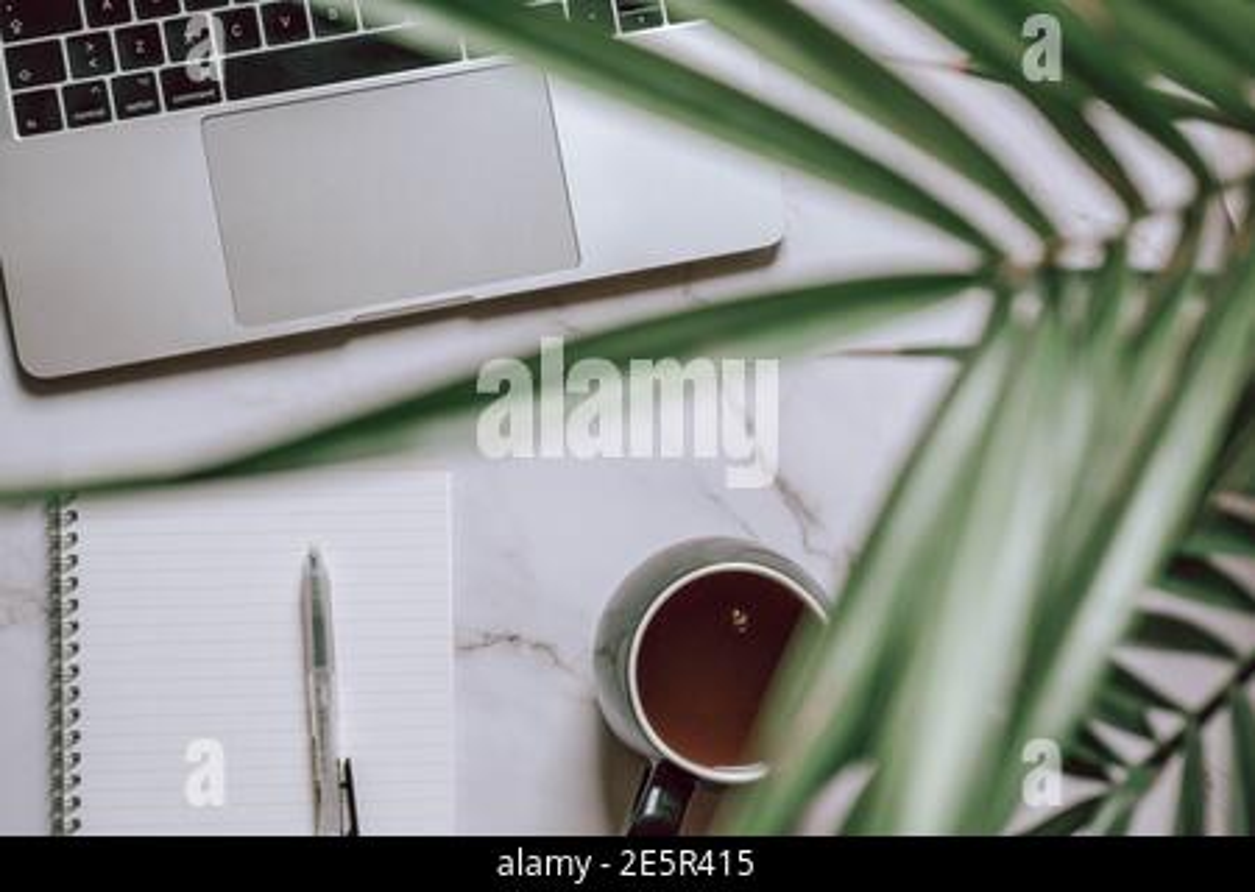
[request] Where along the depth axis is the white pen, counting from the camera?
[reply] 0.897 m
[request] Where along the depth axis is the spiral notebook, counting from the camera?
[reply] 0.901 m
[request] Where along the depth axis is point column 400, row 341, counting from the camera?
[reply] 0.913 m
